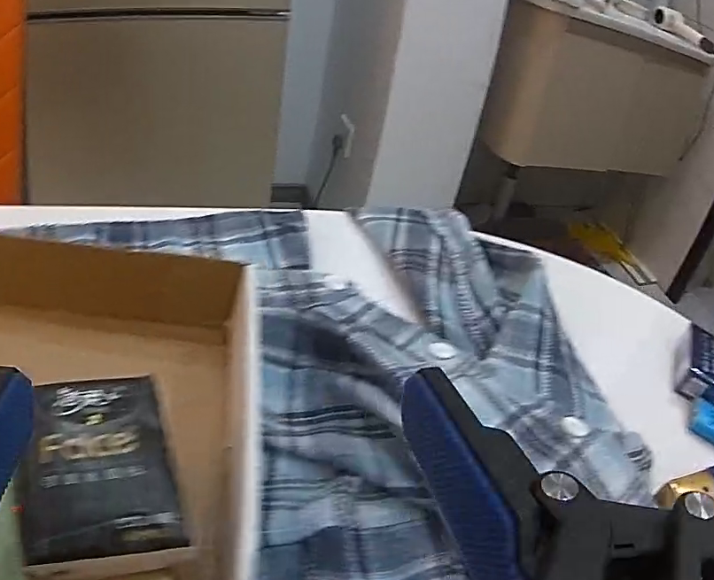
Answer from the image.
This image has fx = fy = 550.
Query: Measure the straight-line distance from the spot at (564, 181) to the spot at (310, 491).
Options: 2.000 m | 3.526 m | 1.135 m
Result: 2.000 m
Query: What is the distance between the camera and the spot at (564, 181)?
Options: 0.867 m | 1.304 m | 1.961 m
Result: 1.961 m
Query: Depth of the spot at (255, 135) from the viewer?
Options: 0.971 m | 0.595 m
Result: 0.971 m
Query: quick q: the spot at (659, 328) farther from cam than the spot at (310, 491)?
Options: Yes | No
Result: Yes
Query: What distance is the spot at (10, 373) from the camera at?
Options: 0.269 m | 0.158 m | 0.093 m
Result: 0.093 m
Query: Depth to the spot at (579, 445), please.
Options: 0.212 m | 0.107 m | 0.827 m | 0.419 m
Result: 0.212 m
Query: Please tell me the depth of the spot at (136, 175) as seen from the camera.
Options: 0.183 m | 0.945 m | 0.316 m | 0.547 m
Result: 0.945 m
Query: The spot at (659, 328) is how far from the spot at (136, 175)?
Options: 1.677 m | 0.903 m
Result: 0.903 m
